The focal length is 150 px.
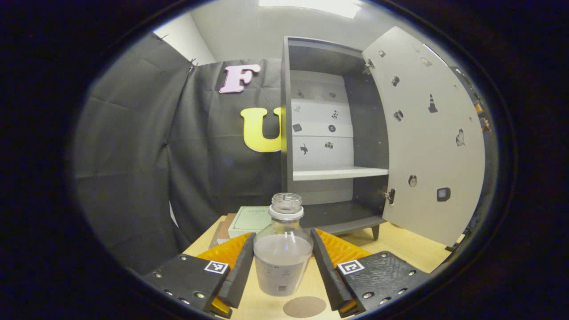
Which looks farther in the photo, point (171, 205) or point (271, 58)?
point (271, 58)

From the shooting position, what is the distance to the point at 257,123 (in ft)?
2.687

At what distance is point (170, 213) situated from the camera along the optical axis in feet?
2.040

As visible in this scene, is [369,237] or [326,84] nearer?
[369,237]

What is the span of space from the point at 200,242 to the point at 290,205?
608 millimetres

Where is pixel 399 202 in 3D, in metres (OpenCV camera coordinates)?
(0.384, 0.150, 0.333)

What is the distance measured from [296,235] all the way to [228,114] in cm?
88.4

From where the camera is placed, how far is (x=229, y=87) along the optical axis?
82.1 cm

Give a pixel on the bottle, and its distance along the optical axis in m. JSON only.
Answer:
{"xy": [283, 253], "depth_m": 0.095}

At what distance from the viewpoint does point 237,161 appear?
78.9cm

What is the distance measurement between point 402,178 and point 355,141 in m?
0.374

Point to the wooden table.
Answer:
(409, 246)

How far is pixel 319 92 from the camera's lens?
2.215 ft

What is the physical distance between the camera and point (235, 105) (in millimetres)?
817

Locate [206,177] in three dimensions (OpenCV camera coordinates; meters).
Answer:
(-0.466, 0.106, 0.764)

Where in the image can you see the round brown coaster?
(304,306)

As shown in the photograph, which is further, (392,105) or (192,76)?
(192,76)

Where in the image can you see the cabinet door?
(433, 142)

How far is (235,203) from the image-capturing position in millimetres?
795

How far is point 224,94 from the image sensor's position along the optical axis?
80.9 centimetres

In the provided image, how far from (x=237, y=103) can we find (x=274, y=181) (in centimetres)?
61.0

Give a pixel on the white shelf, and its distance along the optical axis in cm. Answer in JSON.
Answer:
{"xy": [340, 173], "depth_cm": 39.9}
